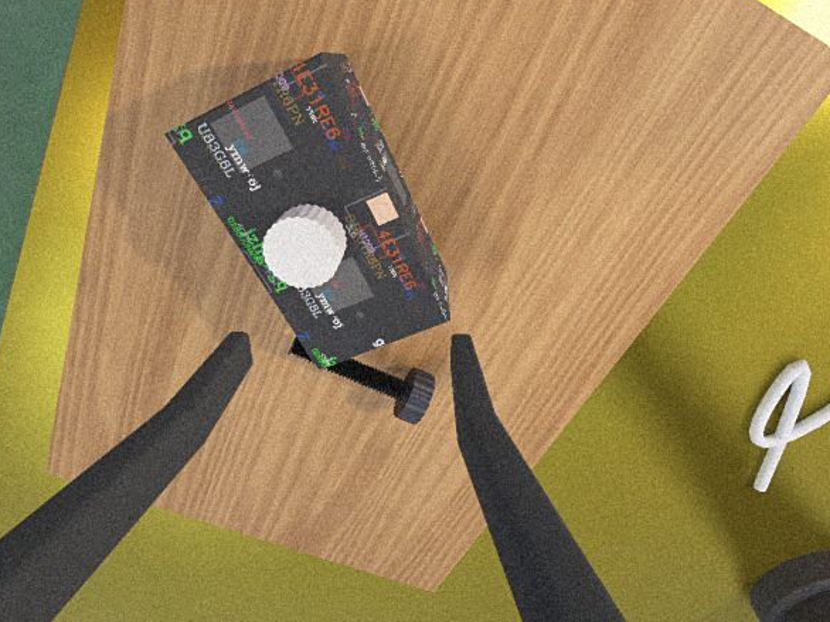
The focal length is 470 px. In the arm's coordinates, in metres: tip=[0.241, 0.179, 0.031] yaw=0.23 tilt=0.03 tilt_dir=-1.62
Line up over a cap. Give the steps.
Cap: at (305, 245)
Where the gripper would land: (380, 238)
Gap right in the picture: about -0.025 m
Gap up in the picture: about 0.003 m
Picture right, in the arm's axes = (cos(yaw), sin(yaw)) = (cos(0.23), sin(0.23)) = (0.974, 0.228)
Picture up, in the arm's axes = (-sin(yaw), cos(yaw)) = (-0.228, 0.974)
Move = gap right * picture right + gap up * picture up = -0.025 * (0.974, 0.228) + 0.003 * (-0.228, 0.974) = (-0.025, -0.003) m
Target = tip + move = (0.241, 0.179) + (-0.025, -0.003) = (0.216, 0.176) m
Distance to move = sqrt((-0.025)^2 + (-0.003)^2) = 0.025 m
Already lined up (within 0.02 m)? 0.025 >= 0.02, so no
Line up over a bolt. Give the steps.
Bolt: at (407, 390)
Where the gripper would land: (380, 238)
Gap right in the picture: about 0.009 m
Gap up in the picture: about -0.099 m
Picture right, in the arm's axes = (cos(yaw), sin(yaw)) = (cos(0.23), sin(0.23)) = (0.974, 0.228)
Picture up, in the arm's axes = (-sin(yaw), cos(yaw)) = (-0.228, 0.974)
Move = gap right * picture right + gap up * picture up = 0.009 * (0.974, 0.228) + (-0.099) * (-0.228, 0.974) = (0.031, -0.094) m
Target = tip + move = (0.241, 0.179) + (0.031, -0.094) = (0.272, 0.085) m
Distance to move = sqrt(0.031^2 + (-0.094)^2) = 0.099 m
Already lined up (within 0.02 m)? 0.099 >= 0.02, so no
